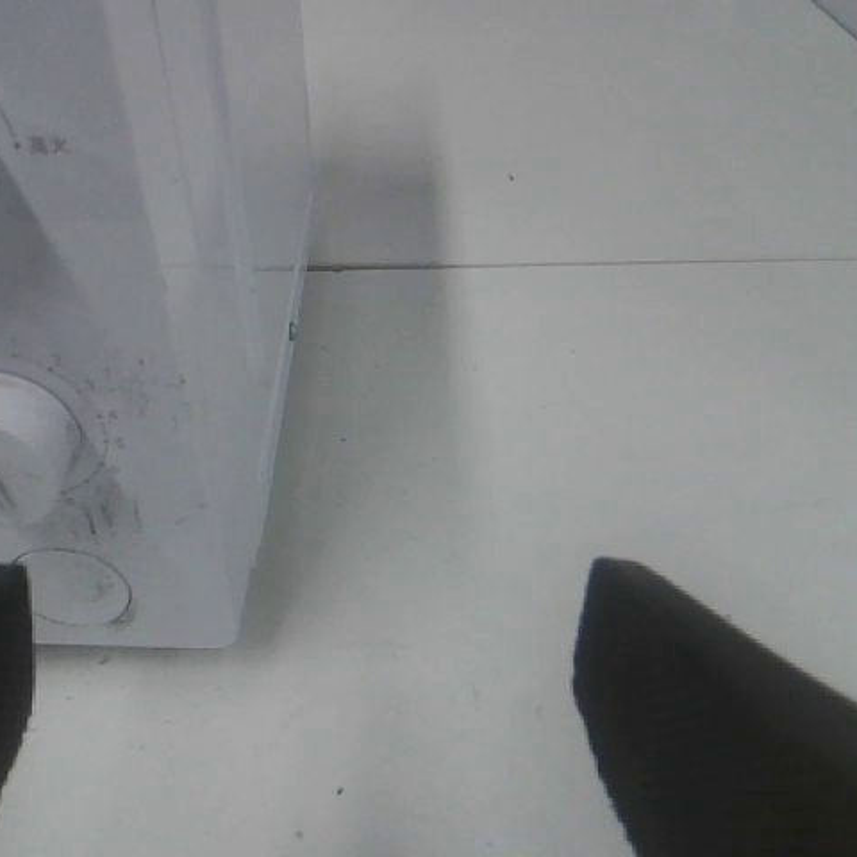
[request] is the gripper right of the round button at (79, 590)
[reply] yes
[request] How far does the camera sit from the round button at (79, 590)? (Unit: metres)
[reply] 0.269
